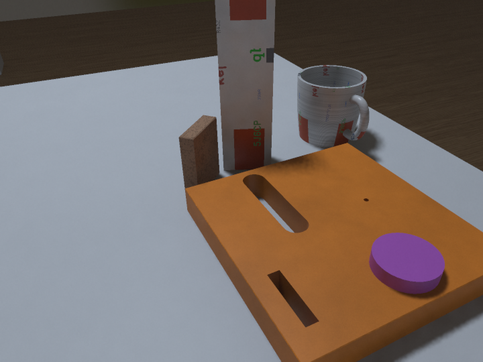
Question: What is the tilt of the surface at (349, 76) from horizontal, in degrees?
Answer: ~89°.

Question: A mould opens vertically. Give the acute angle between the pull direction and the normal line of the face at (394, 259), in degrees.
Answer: ~0°.

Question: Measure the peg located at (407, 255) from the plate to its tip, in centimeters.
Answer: ~1.2 centimeters.

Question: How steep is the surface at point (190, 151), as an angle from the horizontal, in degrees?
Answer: ~90°.

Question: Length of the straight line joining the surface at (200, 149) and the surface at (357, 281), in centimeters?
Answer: ~19.1 centimeters.

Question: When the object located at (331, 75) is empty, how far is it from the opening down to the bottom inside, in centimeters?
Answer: ~7.4 centimeters.

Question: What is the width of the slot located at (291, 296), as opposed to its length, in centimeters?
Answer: ~1.0 centimeters.

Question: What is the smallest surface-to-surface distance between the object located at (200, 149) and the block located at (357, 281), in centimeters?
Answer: ~1.2 centimeters.

